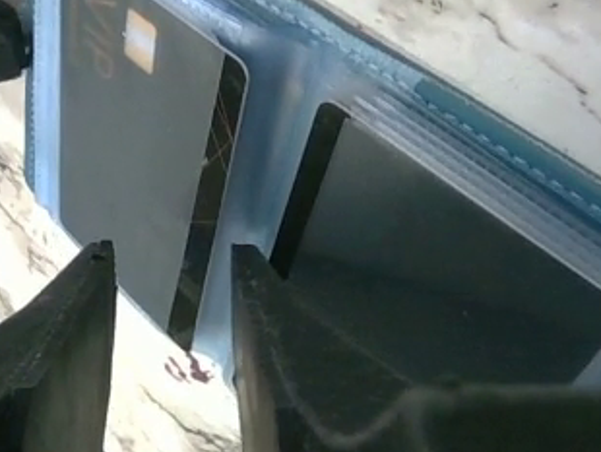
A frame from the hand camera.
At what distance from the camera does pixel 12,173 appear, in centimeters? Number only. 23.3
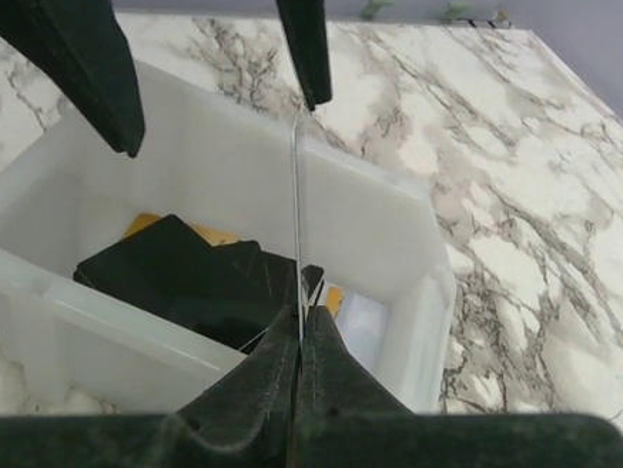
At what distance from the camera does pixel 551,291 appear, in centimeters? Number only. 34.0
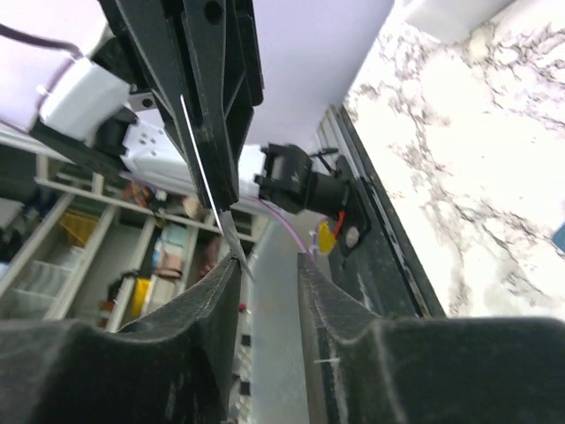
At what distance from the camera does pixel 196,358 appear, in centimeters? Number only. 7.5
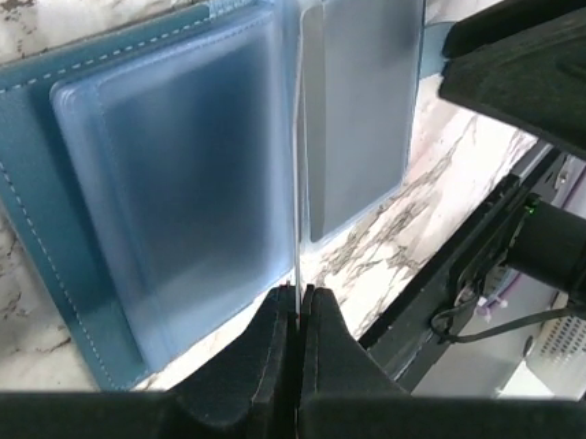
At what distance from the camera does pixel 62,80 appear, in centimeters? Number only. 11.1
